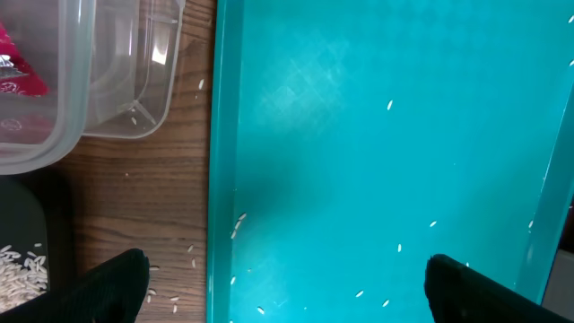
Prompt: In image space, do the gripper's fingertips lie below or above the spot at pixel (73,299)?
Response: above

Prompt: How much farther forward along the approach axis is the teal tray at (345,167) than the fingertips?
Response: 12.0cm

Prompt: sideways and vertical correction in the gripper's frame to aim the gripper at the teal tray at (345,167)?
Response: 4.3cm right and 2.5cm down

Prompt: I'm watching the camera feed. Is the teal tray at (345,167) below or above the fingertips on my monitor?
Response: above

